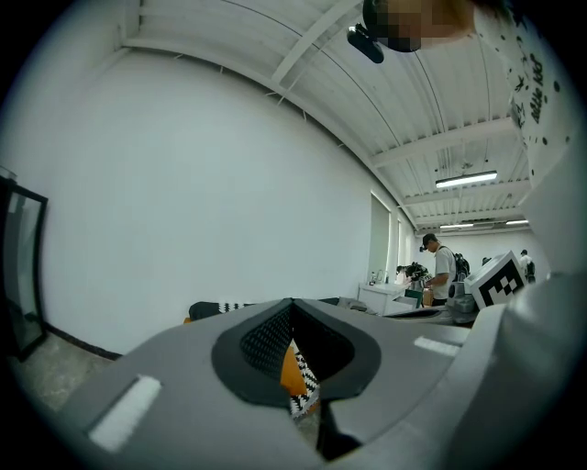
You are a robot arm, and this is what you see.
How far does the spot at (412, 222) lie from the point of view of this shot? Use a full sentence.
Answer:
The picture puts the spot at (412, 222) at a depth of 3.9 m.
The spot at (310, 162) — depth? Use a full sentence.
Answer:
From the lens, the spot at (310, 162) is about 1.4 m away.
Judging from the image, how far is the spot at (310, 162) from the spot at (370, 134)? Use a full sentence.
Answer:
Between the spot at (310, 162) and the spot at (370, 134), the distance is 1.1 m.
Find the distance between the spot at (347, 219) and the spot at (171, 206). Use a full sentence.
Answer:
distance from the spot at (347, 219) to the spot at (171, 206) is roughly 1.8 m
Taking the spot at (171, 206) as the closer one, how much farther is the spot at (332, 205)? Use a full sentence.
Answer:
The distance from the camera to the spot at (332, 205) exceeds that to the spot at (171, 206) by 0.9 m.
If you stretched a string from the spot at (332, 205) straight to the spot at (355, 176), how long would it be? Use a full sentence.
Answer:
Taking depth into account, the spot at (332, 205) and the spot at (355, 176) are 0.8 m apart.
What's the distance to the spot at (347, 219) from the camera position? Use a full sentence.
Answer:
In this image, the depth of the spot at (347, 219) is roughly 1.7 m.
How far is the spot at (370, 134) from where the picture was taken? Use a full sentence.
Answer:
The picture puts the spot at (370, 134) at a depth of 1.6 m.
